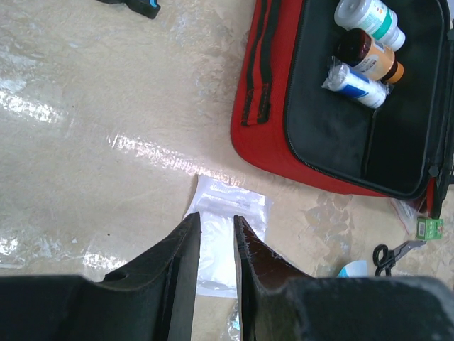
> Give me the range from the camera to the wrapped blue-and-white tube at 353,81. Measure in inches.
about 12.7 inches
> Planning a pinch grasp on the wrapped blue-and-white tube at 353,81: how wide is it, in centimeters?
about 2.8 centimeters
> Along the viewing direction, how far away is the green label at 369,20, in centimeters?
about 32.3 centimeters
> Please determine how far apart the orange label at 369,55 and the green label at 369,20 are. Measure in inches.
about 1.7 inches
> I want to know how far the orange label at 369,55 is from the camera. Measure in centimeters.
about 31.7 centimeters
